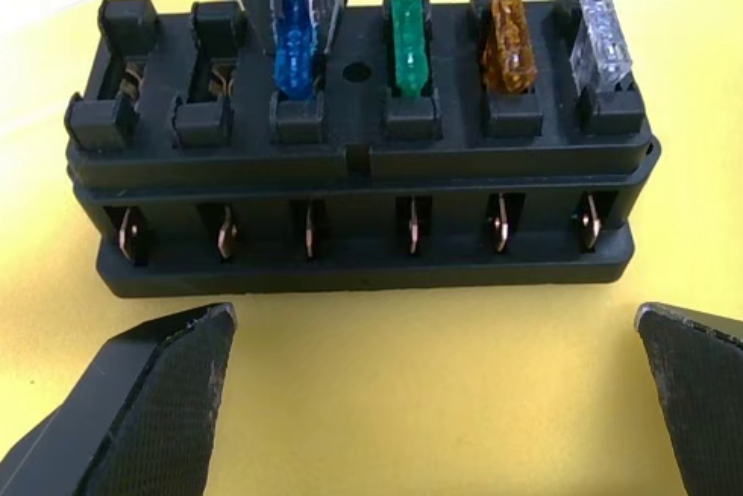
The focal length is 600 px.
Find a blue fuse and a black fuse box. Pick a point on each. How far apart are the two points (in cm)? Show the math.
Blue fuse: at (296, 41), depth ~ 8.9 cm
Black fuse box: at (219, 185), depth ~ 9.5 cm
Gap in the image plane ~ 2.4 cm
Depth gap = 9.5 - 8.9 = 0.6 cm
Distance = sqrt(gap in the image plane**2 + depth gap**2) = sqrt(2.4**2 + 0.6**2) = 2.5 cm
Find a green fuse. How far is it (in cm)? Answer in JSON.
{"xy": [407, 5], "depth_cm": 9.5}
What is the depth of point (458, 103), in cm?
9.5
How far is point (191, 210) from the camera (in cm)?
9.7
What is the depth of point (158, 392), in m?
0.07
